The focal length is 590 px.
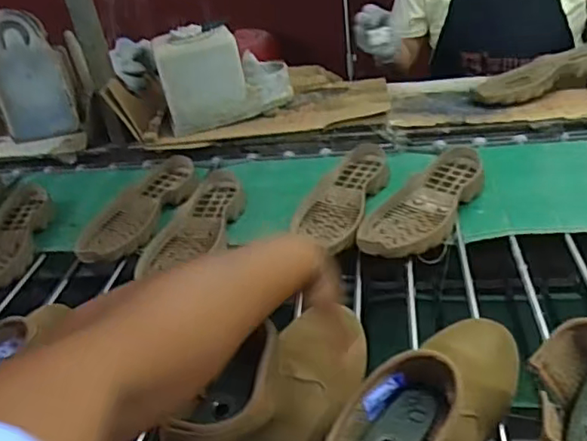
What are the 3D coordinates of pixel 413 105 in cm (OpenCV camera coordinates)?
(23.0, -22.0, 113.0)

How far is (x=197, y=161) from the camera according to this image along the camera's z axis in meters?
1.114

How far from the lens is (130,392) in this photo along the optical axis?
26.3 centimetres

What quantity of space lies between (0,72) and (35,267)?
52.1 centimetres

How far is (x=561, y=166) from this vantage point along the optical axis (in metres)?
0.940

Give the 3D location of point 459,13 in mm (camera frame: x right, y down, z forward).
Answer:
(380, -473, 1357)

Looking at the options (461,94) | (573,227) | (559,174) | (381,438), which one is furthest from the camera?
(461,94)

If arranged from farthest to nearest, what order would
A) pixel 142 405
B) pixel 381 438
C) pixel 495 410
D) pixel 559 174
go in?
1. pixel 559 174
2. pixel 495 410
3. pixel 381 438
4. pixel 142 405

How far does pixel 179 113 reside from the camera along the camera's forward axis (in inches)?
43.07

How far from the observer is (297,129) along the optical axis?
3.642ft

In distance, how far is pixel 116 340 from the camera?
10.61 inches

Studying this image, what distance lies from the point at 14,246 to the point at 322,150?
0.546m

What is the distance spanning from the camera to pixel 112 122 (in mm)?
1132

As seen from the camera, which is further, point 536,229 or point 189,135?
point 189,135

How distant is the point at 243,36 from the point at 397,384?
195.7cm

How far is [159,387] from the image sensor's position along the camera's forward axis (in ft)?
0.917

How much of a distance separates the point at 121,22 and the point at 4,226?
5.145ft

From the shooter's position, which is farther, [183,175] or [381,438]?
[183,175]

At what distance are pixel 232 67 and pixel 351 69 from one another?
4.314ft

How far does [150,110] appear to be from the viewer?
119.1 centimetres

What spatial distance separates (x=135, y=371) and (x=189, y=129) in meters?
0.883

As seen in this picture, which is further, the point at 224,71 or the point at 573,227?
the point at 224,71

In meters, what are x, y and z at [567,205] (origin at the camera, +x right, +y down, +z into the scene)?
(0.396, -0.021, 0.854)
